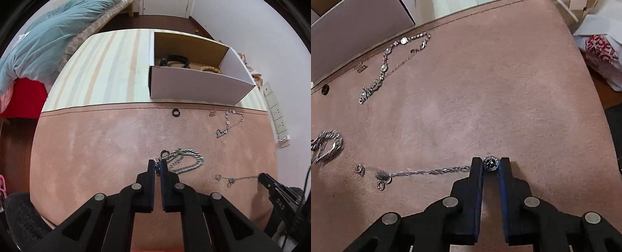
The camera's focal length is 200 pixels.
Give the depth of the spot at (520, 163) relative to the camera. 127 mm
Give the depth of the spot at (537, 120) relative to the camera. 132 mm
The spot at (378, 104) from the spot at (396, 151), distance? 49 mm
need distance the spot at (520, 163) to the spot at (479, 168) 35 mm
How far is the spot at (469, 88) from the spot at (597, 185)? 120 mm
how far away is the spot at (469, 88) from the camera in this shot 151 mm
